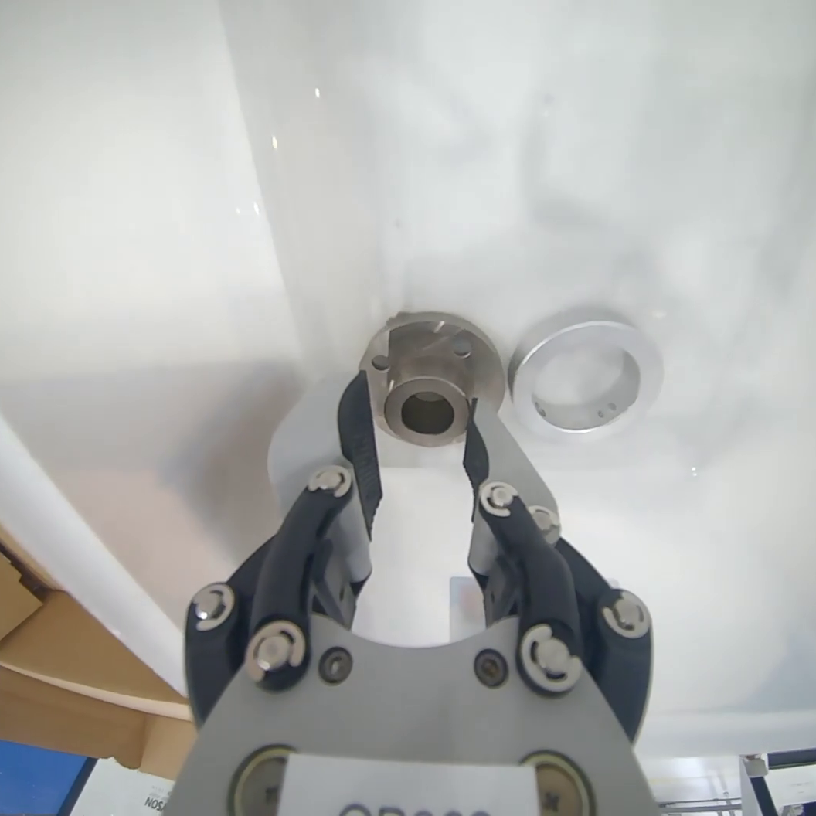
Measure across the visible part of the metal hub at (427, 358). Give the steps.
Actual span ≈ 4.9 cm
Opposite edges: (414, 312), (453, 442)
Span in the image = √((453 - 414)² + (442 - 312)²) = 136 px
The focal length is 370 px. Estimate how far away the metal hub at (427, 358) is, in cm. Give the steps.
Depth = focal length · actual span / span in the image = 370 · 4.9 / 136 = 13.3 cm
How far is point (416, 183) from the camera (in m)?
0.108
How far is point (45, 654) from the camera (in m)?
0.248
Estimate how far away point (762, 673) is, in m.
0.268
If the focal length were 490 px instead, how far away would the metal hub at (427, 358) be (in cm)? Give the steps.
Depth = focal length · actual span / span in the image = 490 · 4.9 / 136 = 17.7 cm
